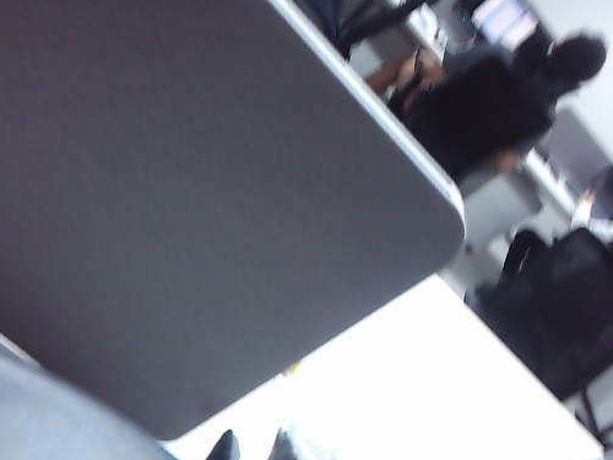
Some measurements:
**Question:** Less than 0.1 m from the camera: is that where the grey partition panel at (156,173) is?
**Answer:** No.

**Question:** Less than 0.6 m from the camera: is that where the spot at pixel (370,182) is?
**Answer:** Yes.

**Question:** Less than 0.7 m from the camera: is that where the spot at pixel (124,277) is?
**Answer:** Yes.

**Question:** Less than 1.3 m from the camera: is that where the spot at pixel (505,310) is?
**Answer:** No.

